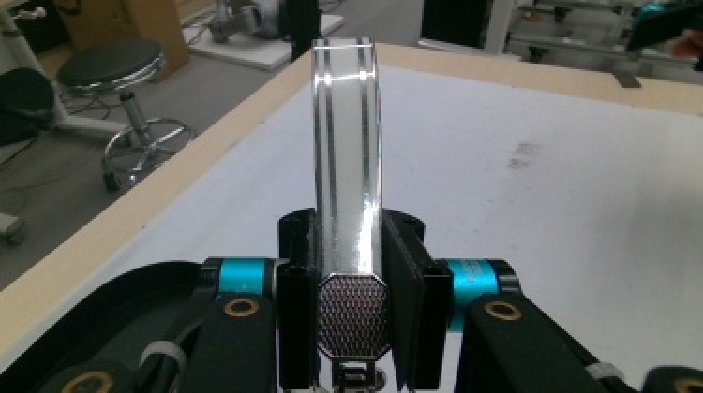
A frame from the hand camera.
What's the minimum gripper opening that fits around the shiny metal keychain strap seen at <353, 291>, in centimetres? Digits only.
1.3
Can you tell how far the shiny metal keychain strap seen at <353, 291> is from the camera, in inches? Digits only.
3.4
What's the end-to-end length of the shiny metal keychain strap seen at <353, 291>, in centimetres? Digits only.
7.3
